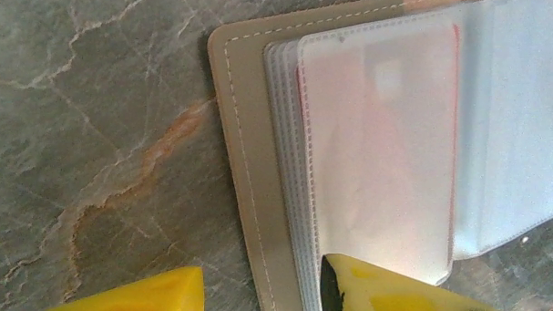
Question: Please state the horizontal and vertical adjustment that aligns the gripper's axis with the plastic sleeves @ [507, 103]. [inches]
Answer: Right 3.2 in / up 1.2 in.

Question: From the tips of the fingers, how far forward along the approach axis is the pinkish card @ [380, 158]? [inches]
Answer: ~0.9 in.

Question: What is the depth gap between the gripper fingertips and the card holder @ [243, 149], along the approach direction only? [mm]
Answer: ~20 mm.

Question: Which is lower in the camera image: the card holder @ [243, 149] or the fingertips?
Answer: The fingertips.

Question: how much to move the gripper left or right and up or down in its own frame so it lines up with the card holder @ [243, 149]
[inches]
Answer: Left 0.2 in / up 1.0 in.

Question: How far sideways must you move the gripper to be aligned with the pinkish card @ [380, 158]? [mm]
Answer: Right 35 mm.

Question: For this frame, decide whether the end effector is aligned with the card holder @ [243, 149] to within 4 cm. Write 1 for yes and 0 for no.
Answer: 1

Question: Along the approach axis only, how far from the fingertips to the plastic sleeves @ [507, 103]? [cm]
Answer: ~4.5 cm.

